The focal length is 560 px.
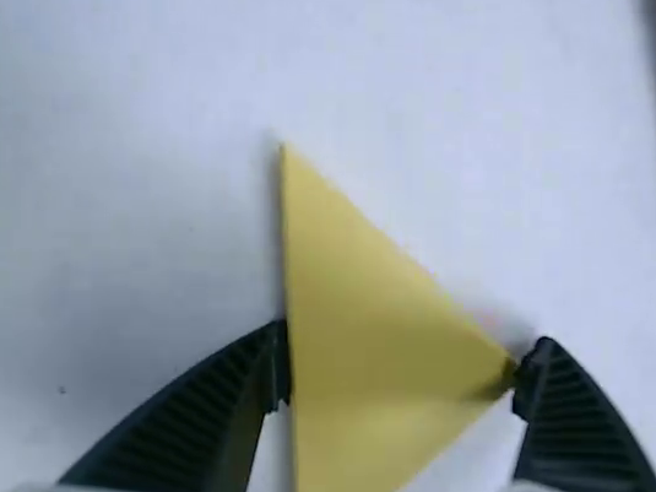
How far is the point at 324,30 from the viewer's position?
4.99 inches

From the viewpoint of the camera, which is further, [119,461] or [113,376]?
[113,376]

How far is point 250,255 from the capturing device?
13.9 centimetres

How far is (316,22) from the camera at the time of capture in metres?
0.126

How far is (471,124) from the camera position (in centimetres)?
13.9

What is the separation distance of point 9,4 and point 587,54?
133mm

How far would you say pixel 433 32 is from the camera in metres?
0.131

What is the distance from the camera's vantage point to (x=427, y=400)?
0.141 meters

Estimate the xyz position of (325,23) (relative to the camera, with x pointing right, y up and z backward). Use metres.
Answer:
(-0.001, 0.050, -0.126)

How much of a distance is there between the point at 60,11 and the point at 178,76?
27mm

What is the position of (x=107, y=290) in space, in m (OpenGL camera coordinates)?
(-0.055, -0.011, -0.137)

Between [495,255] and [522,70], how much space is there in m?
0.047

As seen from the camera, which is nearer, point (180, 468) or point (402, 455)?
point (180, 468)

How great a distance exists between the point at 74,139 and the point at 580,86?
12.2cm

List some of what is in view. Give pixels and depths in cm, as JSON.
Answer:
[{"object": "yellow triangle", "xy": [379, 384], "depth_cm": 13.8}]

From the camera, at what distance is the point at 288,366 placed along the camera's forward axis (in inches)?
5.32

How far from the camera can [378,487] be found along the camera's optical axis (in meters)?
0.148
